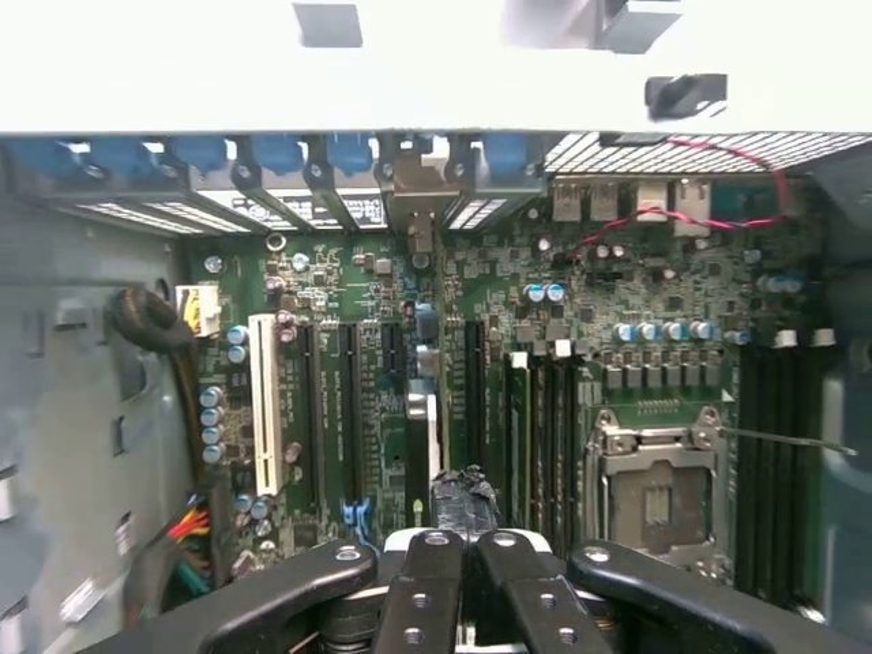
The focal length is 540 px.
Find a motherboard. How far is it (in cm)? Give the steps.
Position in the image: (549, 350)
Edge pixels: (199, 375), (739, 381)
Apparent span = √((739 - 199)² + (381 - 375)²) = 540 px
Actual span ≈ 27.4 cm
Depth = focal length × actual span / apparent span = 540 × 27.4 / 540 = 27.4 cm
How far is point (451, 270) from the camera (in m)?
0.265
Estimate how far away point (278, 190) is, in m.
0.160
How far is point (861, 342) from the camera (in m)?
0.259
